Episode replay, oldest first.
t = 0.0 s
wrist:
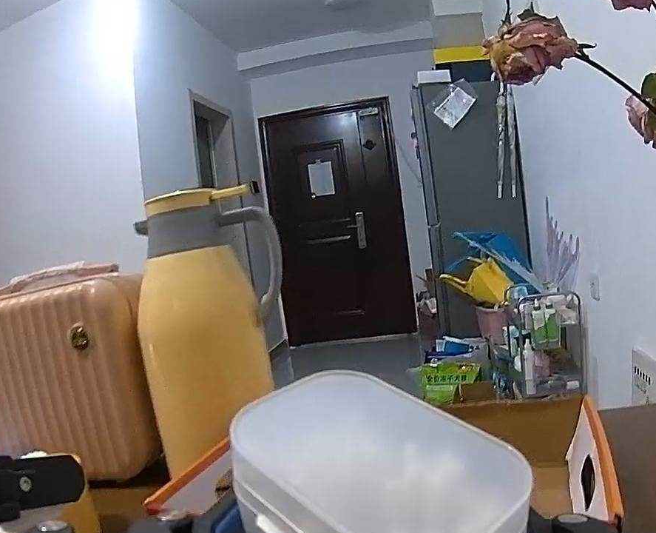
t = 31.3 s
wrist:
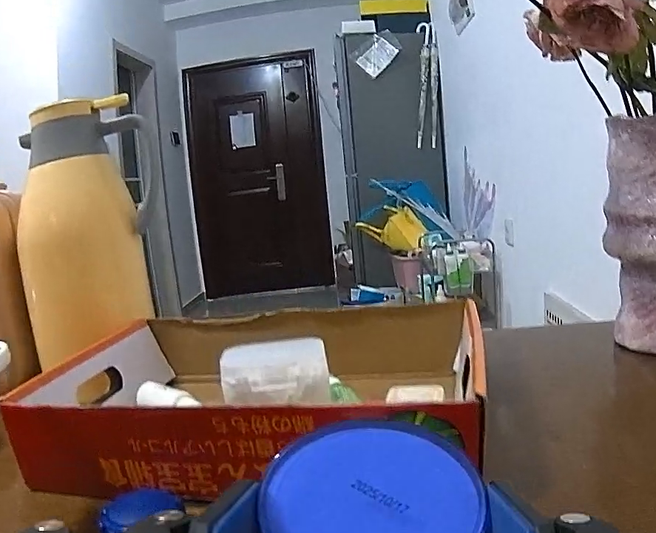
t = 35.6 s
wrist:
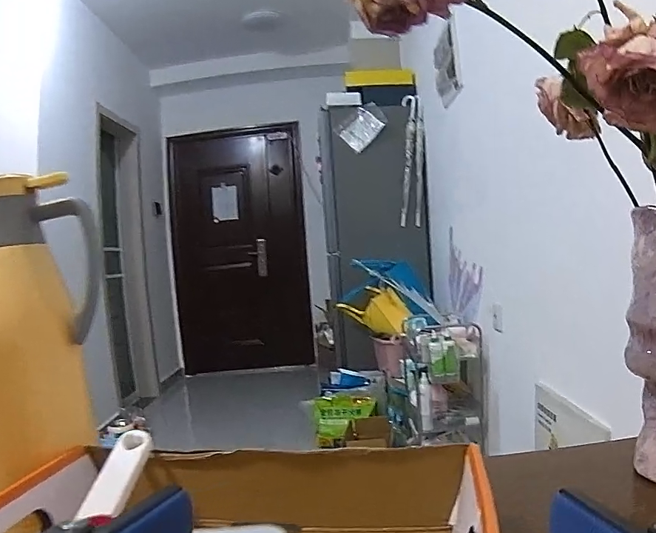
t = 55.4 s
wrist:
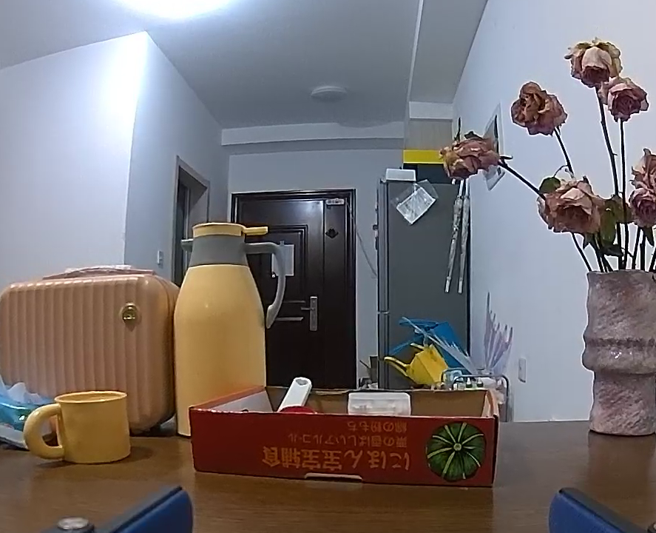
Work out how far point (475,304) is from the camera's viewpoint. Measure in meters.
Depth: 3.20 meters.
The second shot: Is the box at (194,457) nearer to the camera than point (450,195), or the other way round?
Closer: the box at (194,457)
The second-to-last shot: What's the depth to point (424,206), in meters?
Point (424,206) sits about 3.05 meters away.
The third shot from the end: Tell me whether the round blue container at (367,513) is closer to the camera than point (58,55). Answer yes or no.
yes
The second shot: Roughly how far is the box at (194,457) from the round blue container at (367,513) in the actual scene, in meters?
About 0.21 meters.
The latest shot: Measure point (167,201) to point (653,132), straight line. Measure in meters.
Estimated: 3.34 meters.
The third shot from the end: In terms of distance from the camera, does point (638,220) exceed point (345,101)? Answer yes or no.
no
